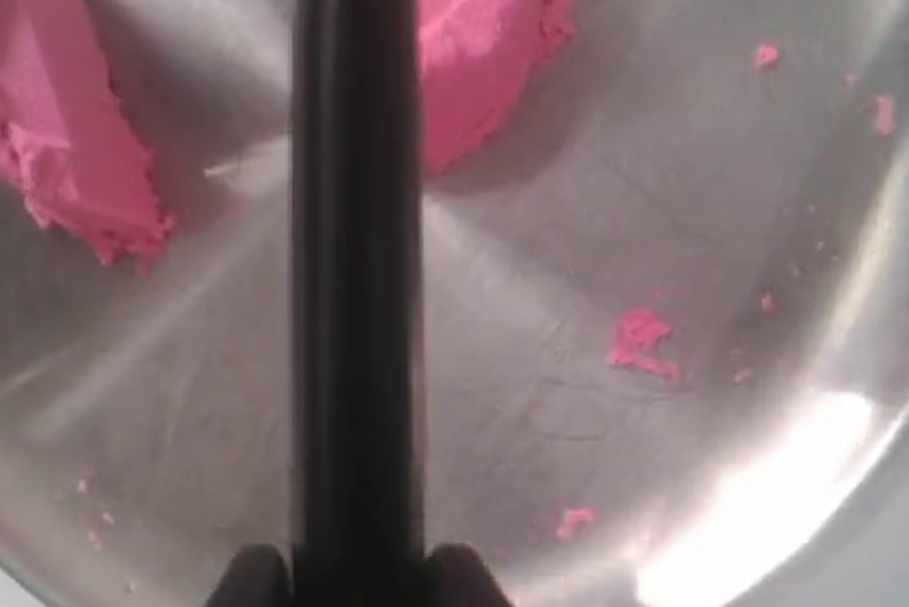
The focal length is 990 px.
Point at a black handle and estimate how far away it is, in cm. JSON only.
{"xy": [357, 263], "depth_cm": 11.2}
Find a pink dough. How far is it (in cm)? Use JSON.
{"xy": [23, 75], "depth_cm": 21.8}
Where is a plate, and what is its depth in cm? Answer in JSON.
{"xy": [89, 410], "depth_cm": 25.6}
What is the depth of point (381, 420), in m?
0.113
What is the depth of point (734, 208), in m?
0.230
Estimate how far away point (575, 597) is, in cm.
23.2
